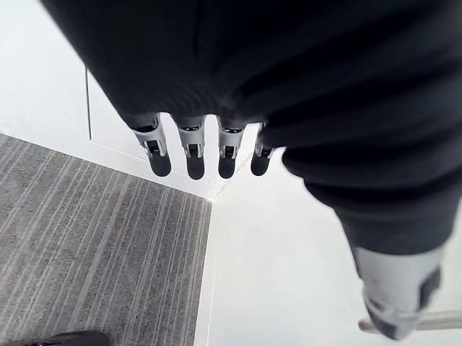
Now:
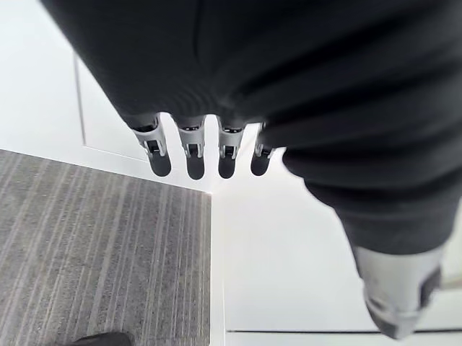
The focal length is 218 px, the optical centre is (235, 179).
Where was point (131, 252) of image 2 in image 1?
[123, 251]
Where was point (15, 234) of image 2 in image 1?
[11, 220]
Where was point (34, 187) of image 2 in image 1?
[37, 176]
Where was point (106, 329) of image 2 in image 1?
[87, 327]
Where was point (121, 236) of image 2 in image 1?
[115, 234]
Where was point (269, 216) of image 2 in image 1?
[264, 227]
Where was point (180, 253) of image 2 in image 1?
[172, 257]
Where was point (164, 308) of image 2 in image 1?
[148, 314]
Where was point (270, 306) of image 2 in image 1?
[255, 323]
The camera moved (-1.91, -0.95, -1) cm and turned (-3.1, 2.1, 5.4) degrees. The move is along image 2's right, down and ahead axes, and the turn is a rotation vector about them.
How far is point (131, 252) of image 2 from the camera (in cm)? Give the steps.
In image 1: (123, 251)
Lens distortion: small
Without the rotation = (123, 251) rotated by (3.1, -2.1, -5.4) degrees = (122, 250)
Disparity in x = 122 - 131 = -9 px, too small to triangulate
Estimated depth: about 56.0 cm
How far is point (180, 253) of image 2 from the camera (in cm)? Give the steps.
In image 1: (172, 257)
Lens distortion: small
Without the rotation = (172, 257) rotated by (3.1, -2.1, -5.4) degrees = (172, 251)
Disparity in x = 172 - 180 = -8 px, too small to triangulate
Estimated depth: about 61.2 cm
